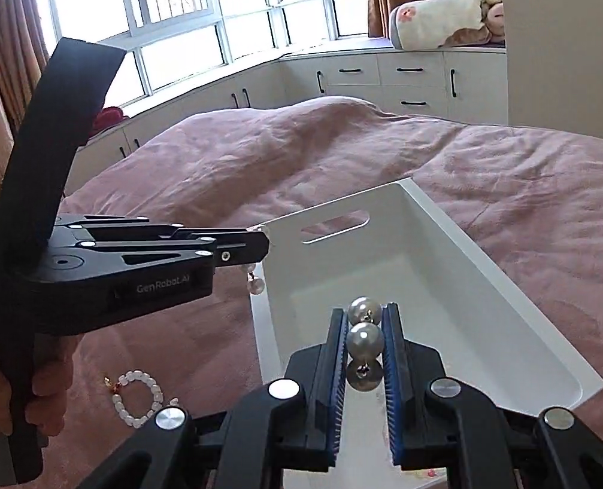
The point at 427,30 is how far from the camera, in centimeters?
132.8 cm
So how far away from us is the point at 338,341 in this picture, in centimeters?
10.2 cm
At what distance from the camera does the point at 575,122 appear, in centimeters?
88.6 cm
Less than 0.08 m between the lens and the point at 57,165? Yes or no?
No
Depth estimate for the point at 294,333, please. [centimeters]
37.7 cm
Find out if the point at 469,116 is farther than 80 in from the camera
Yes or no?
No
